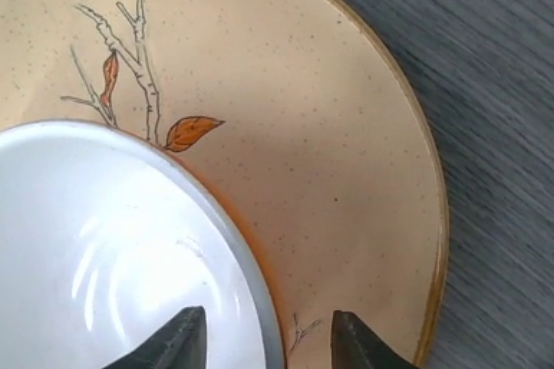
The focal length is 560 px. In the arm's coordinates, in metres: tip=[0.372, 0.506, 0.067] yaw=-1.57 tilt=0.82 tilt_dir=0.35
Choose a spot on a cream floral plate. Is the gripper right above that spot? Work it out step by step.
Cream floral plate: at (193, 43)
Where the gripper would land: (300, 297)
Offset right in the picture ≈ -0.034 m
Offset up in the picture ≈ 0.078 m
Picture right, in the arm's axes = (cos(yaw), sin(yaw)) = (cos(-1.57), sin(-1.57)) = (0.001, -1.000)
Picture up, in the arm's axes = (-sin(yaw), cos(yaw)) = (1.000, 0.001)
Move = offset right × picture right + offset up × picture up = -0.034 × (0.001, -1.000) + 0.078 × (1.000, 0.001) = (0.078, 0.034) m
New position = tip + move = (0.372, 0.506) + (0.078, 0.034) = (0.450, 0.540) m
Distance to move = √(0.078² + 0.034²) = 0.085 m
Lined up (within 0.02 m)? 0.085 ≥ 0.02, so no
